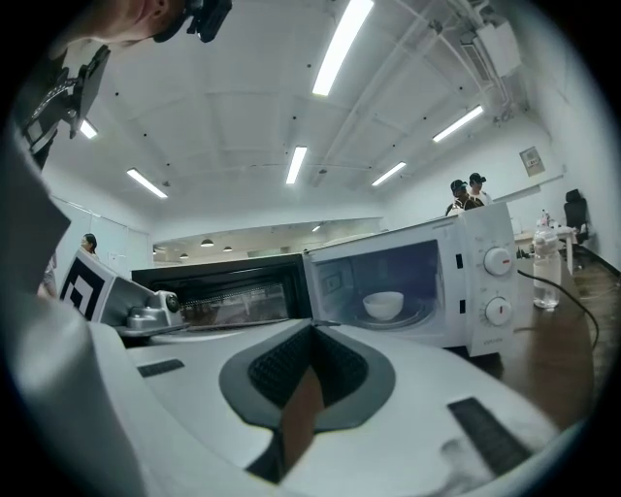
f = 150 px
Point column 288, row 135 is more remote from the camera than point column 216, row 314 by 2.4 m.
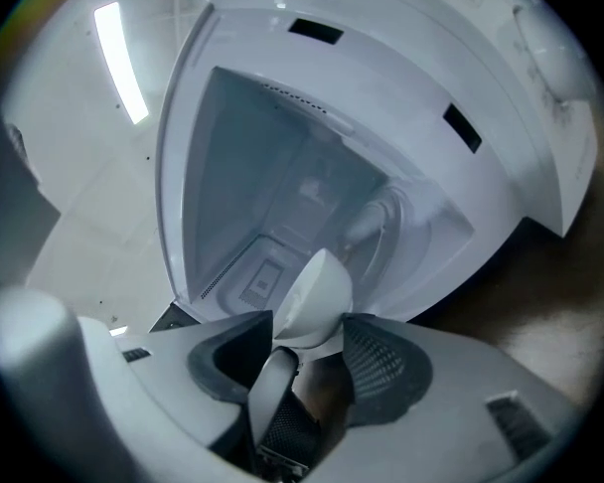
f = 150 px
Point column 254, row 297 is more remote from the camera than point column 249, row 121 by 0.2 m.
